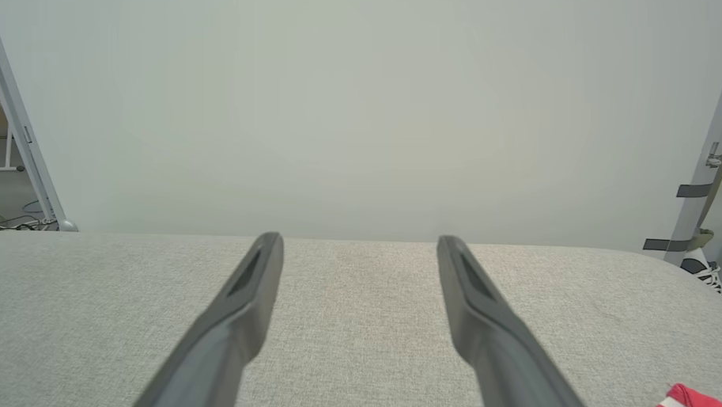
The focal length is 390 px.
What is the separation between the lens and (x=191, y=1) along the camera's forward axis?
0.591 meters

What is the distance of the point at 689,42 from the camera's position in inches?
19.86

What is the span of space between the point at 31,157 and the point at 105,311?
66.7 cm

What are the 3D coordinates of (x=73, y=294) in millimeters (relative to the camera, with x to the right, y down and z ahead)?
(-289, 91, 373)

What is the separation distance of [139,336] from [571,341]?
0.360 m

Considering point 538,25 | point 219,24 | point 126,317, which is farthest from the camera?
point 219,24

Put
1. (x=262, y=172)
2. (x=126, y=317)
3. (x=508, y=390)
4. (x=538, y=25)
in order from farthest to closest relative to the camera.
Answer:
(x=262, y=172), (x=538, y=25), (x=126, y=317), (x=508, y=390)

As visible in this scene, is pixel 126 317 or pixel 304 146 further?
pixel 304 146

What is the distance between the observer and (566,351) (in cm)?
30.9

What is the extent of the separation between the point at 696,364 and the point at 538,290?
0.129 meters

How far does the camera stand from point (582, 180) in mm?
605

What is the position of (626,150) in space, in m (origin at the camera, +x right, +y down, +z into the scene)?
(0.389, -0.077, 0.575)

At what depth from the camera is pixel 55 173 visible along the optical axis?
788mm

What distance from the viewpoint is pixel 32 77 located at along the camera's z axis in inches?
27.46

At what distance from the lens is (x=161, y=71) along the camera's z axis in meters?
0.649

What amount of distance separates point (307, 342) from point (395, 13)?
18.15 inches

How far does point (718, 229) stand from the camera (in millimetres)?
1255

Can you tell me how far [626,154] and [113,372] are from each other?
68.0cm

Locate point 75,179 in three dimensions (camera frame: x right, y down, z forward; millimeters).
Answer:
(-601, -51, 784)

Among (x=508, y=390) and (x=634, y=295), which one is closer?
(x=508, y=390)

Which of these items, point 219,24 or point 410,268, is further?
point 219,24

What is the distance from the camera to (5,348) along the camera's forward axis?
30.5 centimetres

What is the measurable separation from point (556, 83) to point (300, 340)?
0.492 meters
